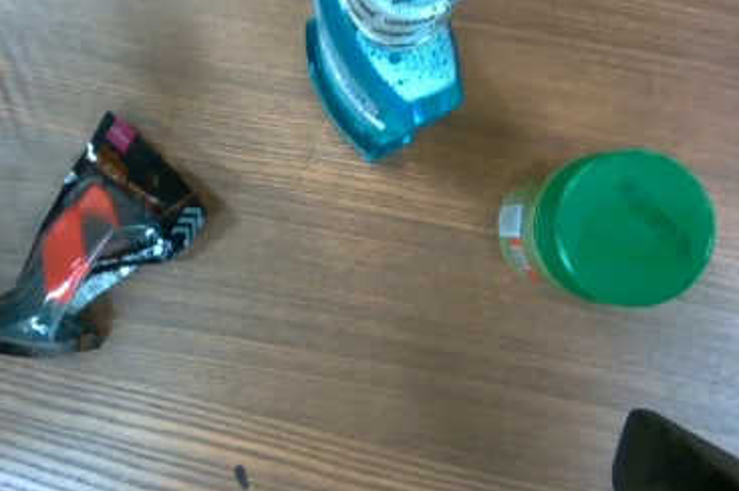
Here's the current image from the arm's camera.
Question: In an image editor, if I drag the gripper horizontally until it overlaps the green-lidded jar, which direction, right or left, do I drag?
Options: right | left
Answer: right

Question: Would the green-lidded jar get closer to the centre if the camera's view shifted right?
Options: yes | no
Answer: yes

